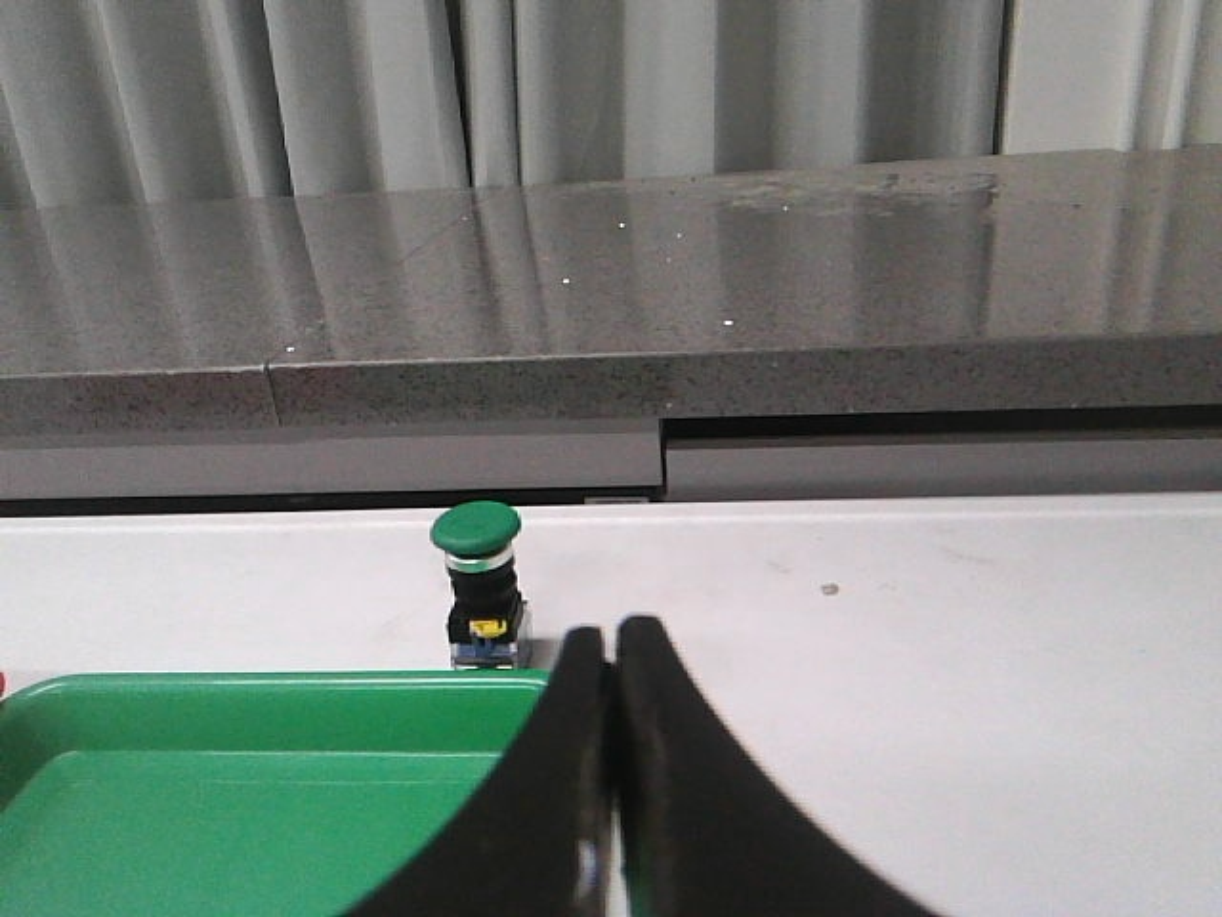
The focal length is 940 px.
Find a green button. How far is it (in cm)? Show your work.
Position in the image: (472, 530)
Edges: (432, 529), (520, 529)
Apparent size = 520 - 432 = 88 px
Real size: about 3.7 cm
Distance from the camera = focal length * real size / apparent size = 940 * 3.7 / 88 = 39.5 cm
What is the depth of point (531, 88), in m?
0.955
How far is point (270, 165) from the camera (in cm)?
104.2
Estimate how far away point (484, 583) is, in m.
0.397
